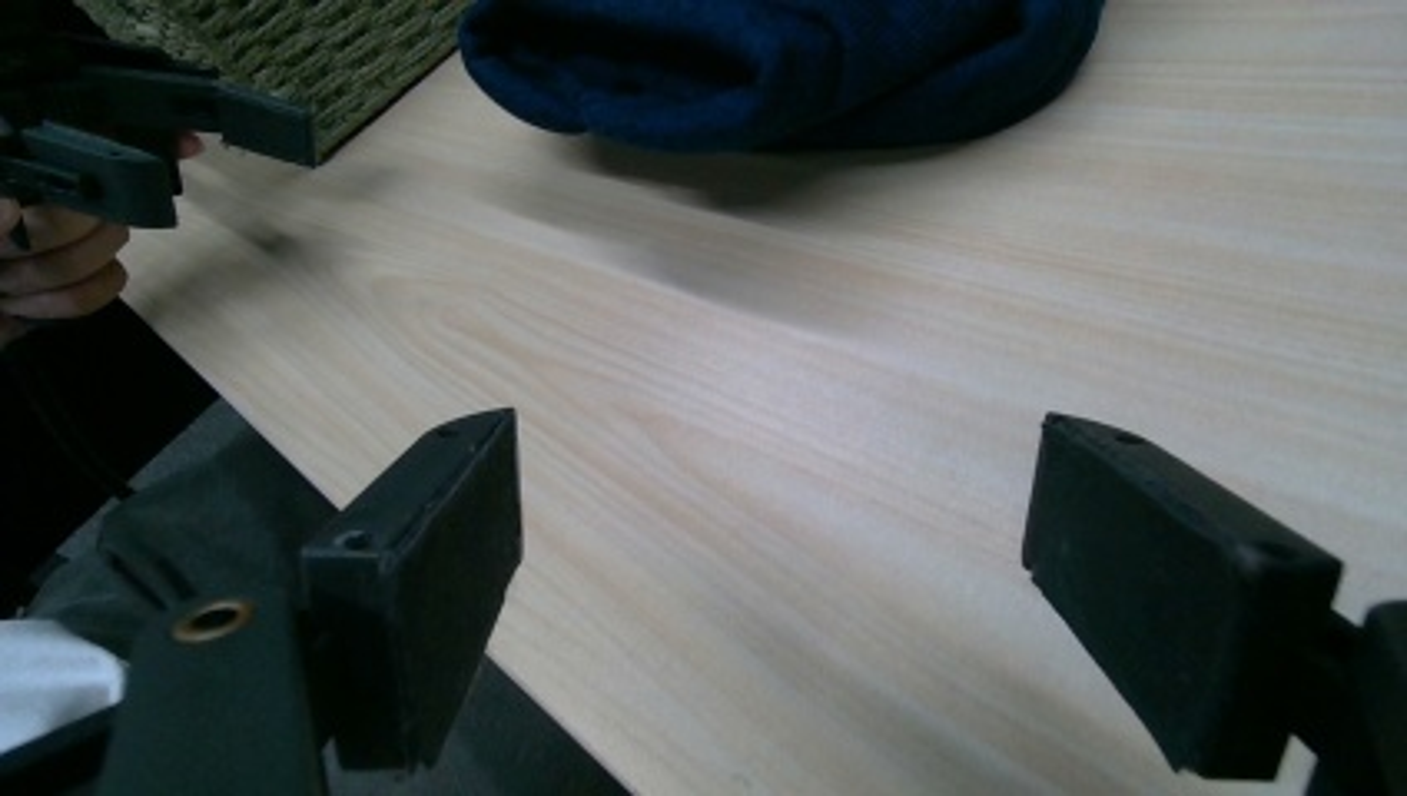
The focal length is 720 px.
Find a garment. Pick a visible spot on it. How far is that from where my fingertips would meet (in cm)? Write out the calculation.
Where the fingertips would meet: at (759, 439), depth ≈ 11.2 cm
Garment: at (781, 54), depth ≈ 16.7 cm
Ahead = object depth − fingertip depth = 16.7 − 11.2 = 5.5 cm
Right of the fingertips ≈ 1.0 cm
Down from the fingertips ≈ -8.6 cm
Distance = √(ahead² + right² + down²) = √(5.5² + 1.0² + (-8.6)²) = 10.3 cm
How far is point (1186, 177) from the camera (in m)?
0.17
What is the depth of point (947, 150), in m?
0.21
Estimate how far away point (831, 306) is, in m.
0.19
